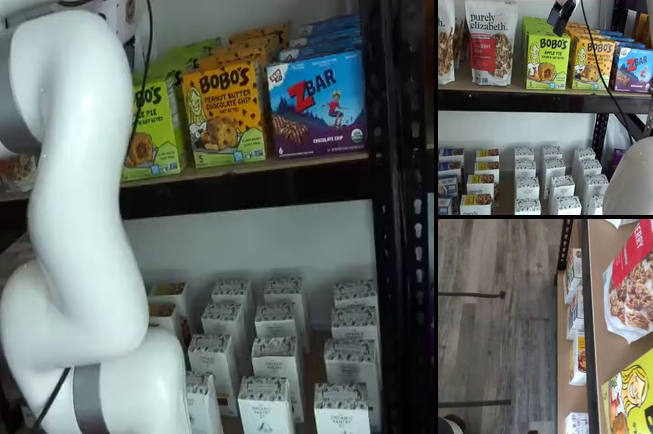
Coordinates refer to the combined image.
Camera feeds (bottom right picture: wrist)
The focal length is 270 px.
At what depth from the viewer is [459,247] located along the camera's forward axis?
1.309 meters

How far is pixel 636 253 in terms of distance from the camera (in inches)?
11.70

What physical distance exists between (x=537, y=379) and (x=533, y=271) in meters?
0.511

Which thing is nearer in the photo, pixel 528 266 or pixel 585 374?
pixel 585 374

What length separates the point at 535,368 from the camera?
1.074m

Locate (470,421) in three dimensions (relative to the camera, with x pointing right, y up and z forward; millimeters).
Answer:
(-267, -341, 988)

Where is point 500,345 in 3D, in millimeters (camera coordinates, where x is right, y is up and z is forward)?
(-183, -79, 1109)

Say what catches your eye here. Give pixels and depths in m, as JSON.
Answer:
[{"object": "tan shelf board", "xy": [610, 349], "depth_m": 0.356}]

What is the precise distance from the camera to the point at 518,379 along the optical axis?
41.50 inches

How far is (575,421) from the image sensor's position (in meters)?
0.756

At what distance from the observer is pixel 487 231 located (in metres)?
1.357

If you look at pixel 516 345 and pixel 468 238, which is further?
pixel 468 238

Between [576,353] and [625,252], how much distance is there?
552mm

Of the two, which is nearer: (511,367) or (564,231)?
(564,231)

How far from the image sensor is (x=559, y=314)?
1095 millimetres

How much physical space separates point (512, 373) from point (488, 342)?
0.166 metres

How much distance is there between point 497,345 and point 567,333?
290 millimetres

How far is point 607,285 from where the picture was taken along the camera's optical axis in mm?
361
